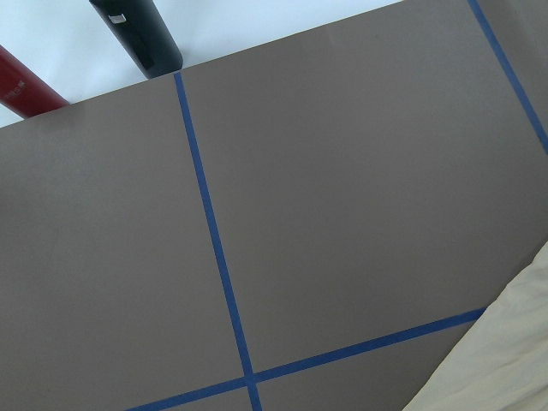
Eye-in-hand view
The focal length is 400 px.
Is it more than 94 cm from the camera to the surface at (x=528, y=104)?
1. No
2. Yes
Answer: 1
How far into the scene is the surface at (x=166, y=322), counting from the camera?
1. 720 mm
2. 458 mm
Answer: 2
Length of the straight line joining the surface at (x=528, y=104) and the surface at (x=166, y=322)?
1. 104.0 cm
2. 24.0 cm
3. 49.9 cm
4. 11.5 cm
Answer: 3
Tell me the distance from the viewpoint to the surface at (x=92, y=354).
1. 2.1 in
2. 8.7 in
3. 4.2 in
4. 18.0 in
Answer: 4
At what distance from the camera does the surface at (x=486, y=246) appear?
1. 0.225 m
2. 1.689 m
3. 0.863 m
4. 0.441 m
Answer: 4
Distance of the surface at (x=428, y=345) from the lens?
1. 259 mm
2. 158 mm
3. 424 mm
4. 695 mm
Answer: 3
